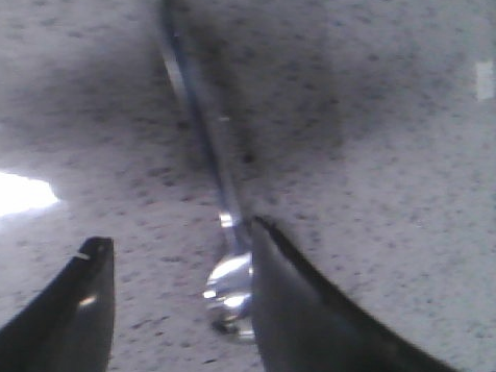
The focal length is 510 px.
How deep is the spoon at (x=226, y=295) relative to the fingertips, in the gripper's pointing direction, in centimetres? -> 6.2 cm
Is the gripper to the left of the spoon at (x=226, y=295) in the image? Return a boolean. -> True
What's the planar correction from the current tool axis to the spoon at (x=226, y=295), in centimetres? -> Right by 1.6 cm / down by 5.4 cm
